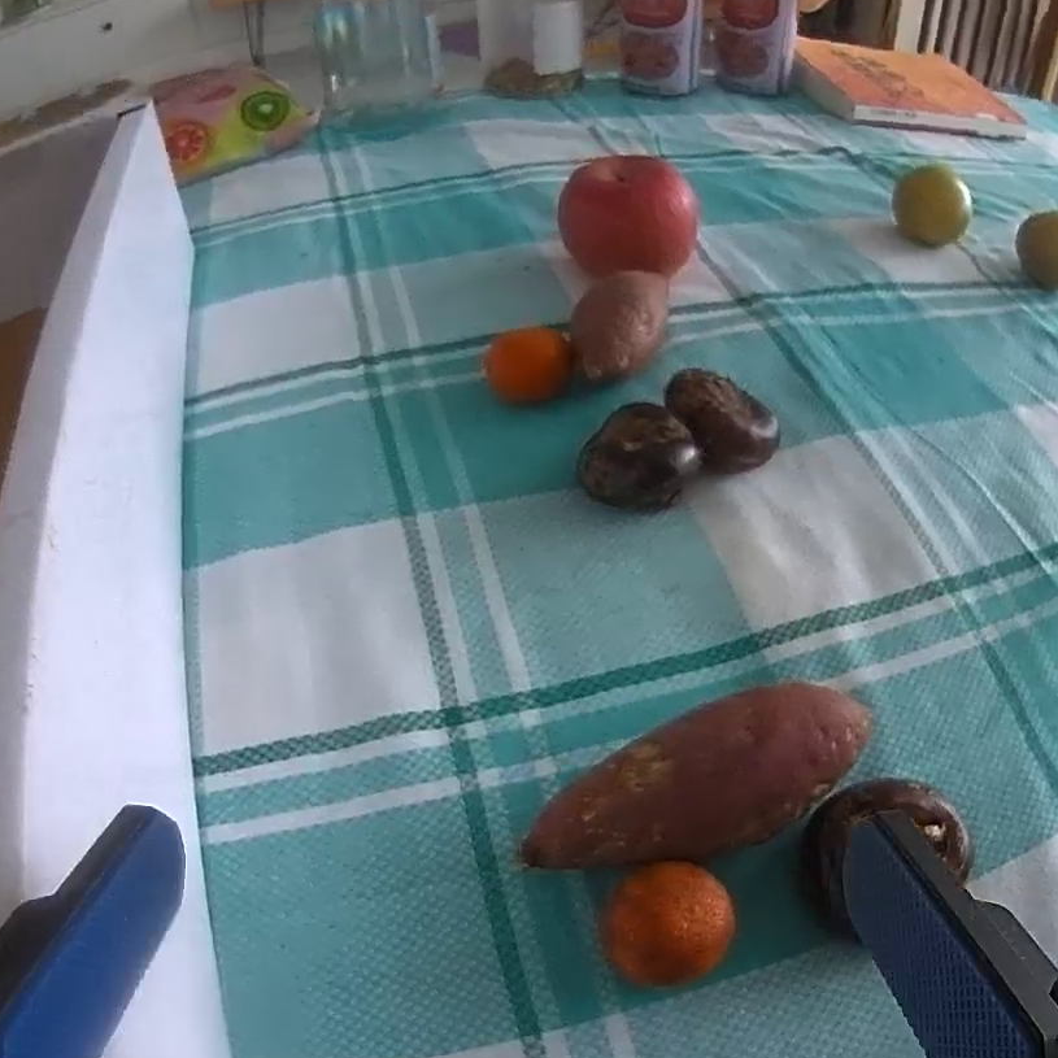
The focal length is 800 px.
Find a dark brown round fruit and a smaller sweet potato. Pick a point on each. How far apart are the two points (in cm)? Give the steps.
Dark brown round fruit: pixel (731, 426), depth: about 27.6 cm
Smaller sweet potato: pixel (617, 326), depth: about 29.7 cm
Difference across the image: about 5.7 cm
Depth difference = 29.7 - 27.6 = 2.1 cm
Distance = sqrt(difference across the image^2 + depth difference^2) = sqrt(5.7^2 + 2.1^2) = 6.1 cm
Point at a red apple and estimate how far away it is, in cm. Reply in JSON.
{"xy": [623, 214], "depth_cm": 32.9}
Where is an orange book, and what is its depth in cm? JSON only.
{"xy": [869, 86], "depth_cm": 52.1}
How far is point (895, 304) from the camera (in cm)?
36.2
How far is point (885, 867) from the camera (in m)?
0.098
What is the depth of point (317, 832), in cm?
21.6
